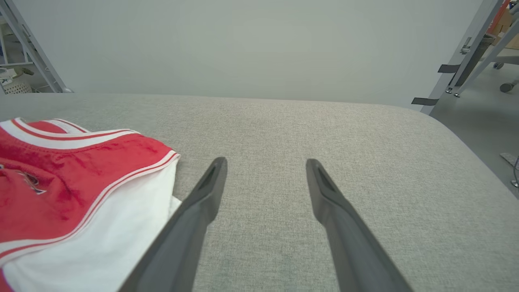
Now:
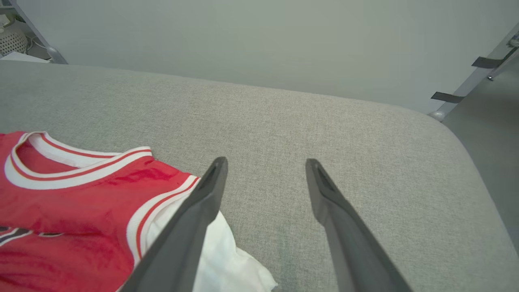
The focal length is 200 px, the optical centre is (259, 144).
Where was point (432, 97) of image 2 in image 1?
[412, 102]
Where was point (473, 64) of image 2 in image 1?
[439, 70]
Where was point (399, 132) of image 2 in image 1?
[395, 117]
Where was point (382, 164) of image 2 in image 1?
[388, 136]
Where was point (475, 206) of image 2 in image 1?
[470, 160]
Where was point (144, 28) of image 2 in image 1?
[162, 65]
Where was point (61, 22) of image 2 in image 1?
[82, 65]
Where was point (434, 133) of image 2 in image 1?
[422, 117]
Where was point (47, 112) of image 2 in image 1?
[92, 121]
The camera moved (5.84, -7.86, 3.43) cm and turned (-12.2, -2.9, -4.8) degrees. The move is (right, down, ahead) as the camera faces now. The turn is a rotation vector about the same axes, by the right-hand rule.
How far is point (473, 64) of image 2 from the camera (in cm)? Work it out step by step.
Same point in image 1: (439, 70)
Lens distortion: too large to triangulate
Depth: about 37.5 cm
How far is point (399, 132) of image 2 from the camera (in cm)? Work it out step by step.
Same point in image 1: (395, 117)
Lens distortion: small
Without the rotation = (395, 117) rotated by (12.2, 2.9, 4.8) degrees = (421, 83)
Disparity in y = 83 - 132 = -49 px
Pixels from centre = 83 - 144 = -61 px
Depth = (focal length * move down - pixels from centre * move ahead) / disparity = (200 * (-7.86) - (-61) * 3.43) / (-49) = (-1572 - (-209.23)) / (-49) = -1362.77 / (-49) = 27.8 cm
